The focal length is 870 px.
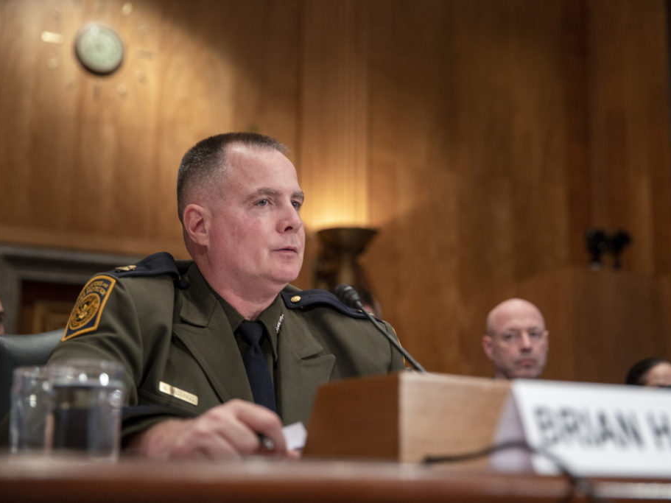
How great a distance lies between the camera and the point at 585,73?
22.2 feet

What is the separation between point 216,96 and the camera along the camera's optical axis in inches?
221

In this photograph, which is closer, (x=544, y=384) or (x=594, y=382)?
(x=544, y=384)

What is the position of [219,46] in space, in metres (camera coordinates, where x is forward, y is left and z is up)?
(5.69, 0.76, 1.34)

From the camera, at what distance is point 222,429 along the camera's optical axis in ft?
3.42

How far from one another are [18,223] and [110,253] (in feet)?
1.77

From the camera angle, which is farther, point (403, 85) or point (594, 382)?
point (403, 85)

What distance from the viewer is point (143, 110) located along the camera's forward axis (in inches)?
213

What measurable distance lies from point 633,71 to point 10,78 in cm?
424

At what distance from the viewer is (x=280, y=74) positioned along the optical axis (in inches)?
230

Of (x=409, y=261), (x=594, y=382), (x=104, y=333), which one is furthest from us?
(x=409, y=261)

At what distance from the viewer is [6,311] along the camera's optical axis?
495cm

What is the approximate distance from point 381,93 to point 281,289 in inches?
172

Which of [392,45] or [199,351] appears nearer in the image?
[199,351]

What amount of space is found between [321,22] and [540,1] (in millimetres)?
1892

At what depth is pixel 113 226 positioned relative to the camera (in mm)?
5254

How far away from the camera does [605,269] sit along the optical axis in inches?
219

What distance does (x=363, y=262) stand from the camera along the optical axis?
584 cm

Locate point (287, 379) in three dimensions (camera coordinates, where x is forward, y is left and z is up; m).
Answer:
(1.76, 0.10, -0.26)

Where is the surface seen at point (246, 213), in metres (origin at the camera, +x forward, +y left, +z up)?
(1.95, 0.20, 0.09)

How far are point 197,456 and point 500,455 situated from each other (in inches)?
15.5

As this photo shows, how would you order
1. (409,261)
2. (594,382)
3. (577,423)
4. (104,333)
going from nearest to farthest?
(577,423) → (104,333) → (594,382) → (409,261)

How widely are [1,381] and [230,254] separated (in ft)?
1.77
